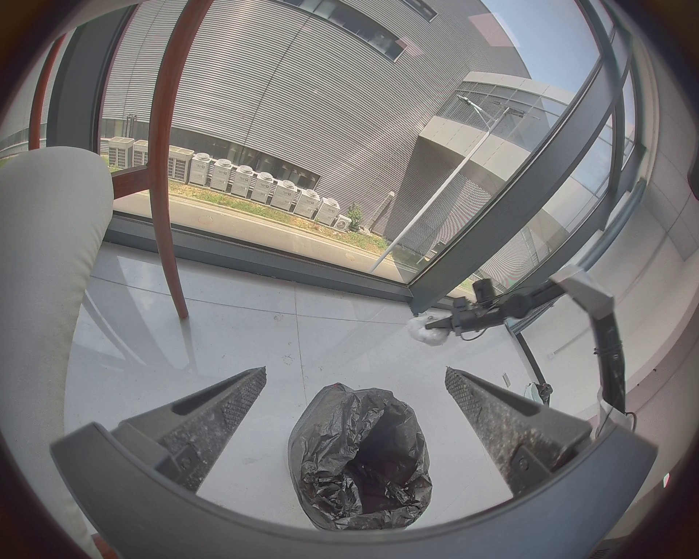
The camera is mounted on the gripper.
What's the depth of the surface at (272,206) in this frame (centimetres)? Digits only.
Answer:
52.5
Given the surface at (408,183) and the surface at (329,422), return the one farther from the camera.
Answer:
surface at (408,183)
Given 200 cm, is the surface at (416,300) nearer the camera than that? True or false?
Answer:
true
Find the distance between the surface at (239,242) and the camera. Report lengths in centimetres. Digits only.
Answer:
56.8
